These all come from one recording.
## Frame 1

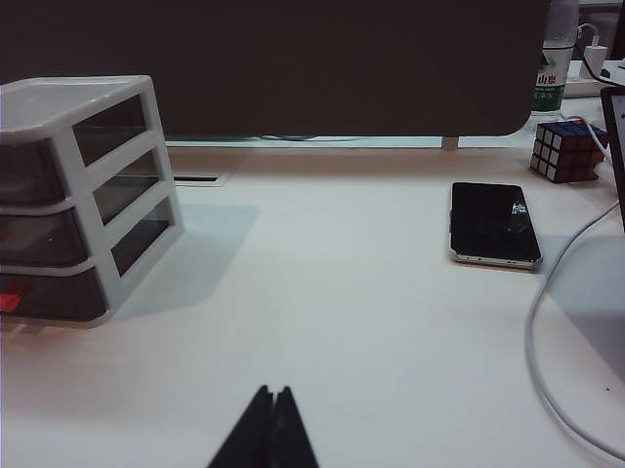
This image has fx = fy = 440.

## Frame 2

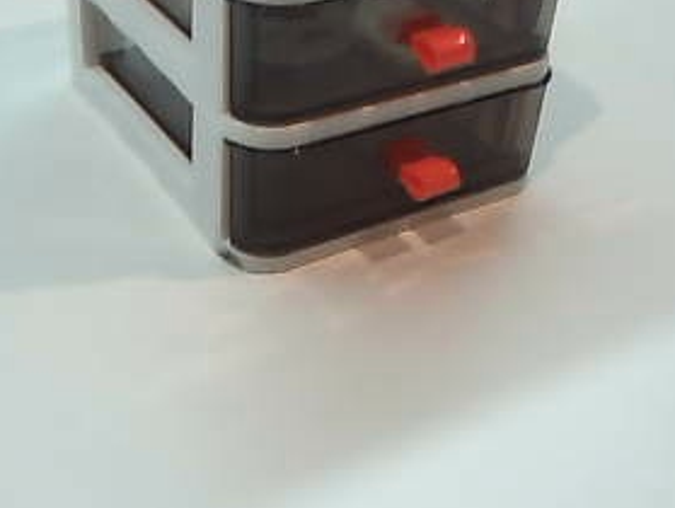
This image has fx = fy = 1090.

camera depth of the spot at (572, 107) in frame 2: 484 millimetres
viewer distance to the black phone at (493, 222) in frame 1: 448 millimetres
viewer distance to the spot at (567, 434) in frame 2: 324 millimetres
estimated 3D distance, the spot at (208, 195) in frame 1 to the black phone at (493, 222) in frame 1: 333 millimetres
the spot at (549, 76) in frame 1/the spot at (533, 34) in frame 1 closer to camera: The spot at (533, 34) in frame 1
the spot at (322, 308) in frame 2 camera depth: 362 millimetres
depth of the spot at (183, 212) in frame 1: 519 millimetres
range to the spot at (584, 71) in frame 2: 515 millimetres
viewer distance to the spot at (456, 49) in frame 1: 579 millimetres
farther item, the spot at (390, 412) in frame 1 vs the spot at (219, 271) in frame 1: The spot at (219, 271) in frame 1
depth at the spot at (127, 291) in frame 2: 361 millimetres
